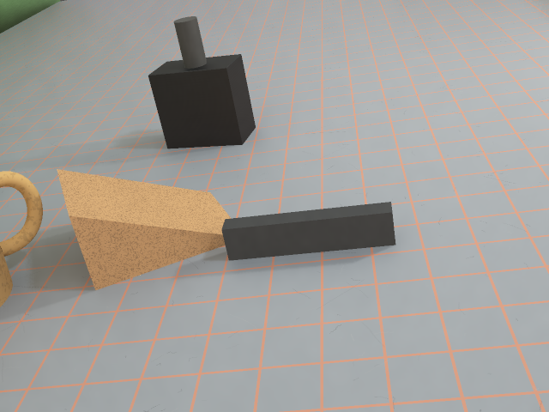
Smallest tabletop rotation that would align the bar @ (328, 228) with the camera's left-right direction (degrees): 6
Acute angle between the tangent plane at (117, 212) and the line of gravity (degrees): 62
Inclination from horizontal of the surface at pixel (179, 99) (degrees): 90
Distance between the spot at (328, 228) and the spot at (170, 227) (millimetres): 98
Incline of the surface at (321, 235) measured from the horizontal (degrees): 90
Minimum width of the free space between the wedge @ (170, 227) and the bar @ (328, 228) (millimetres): 8
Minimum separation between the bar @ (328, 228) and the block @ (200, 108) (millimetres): 179
